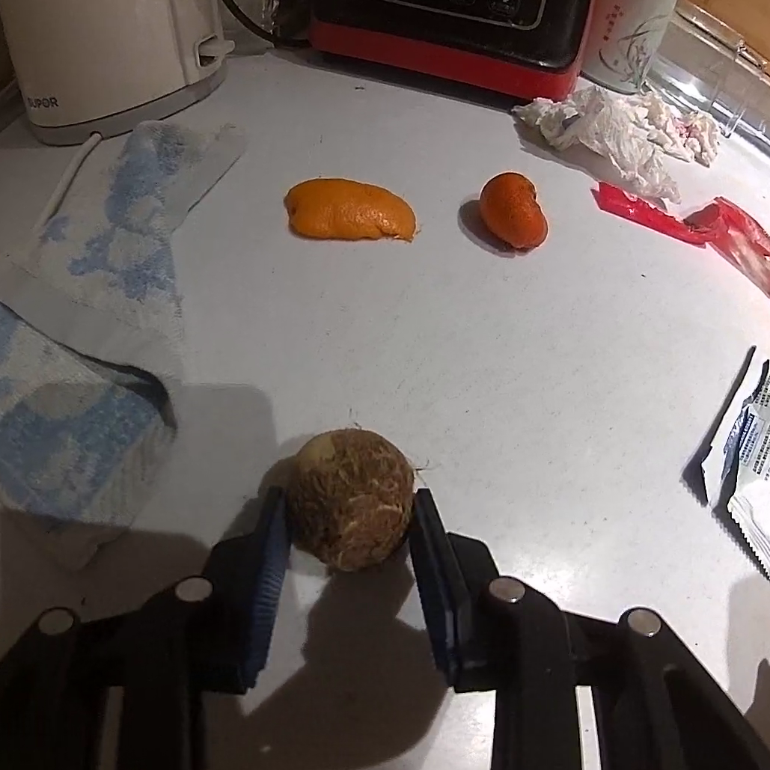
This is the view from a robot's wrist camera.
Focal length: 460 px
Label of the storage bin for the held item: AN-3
**gripper aperture needed for the brown hairy taro root at (352, 500), in meters?**
Approx. 0.030 meters

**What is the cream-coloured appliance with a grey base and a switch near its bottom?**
An electric kettle

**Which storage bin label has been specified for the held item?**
The specified storage bin label is AN-3.

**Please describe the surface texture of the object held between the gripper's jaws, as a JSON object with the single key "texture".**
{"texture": "rough and fibrous"}

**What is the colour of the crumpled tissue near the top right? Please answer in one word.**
White

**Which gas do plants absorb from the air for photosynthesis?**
Plants absorb carbon dioxide from the air for photosynthesis.

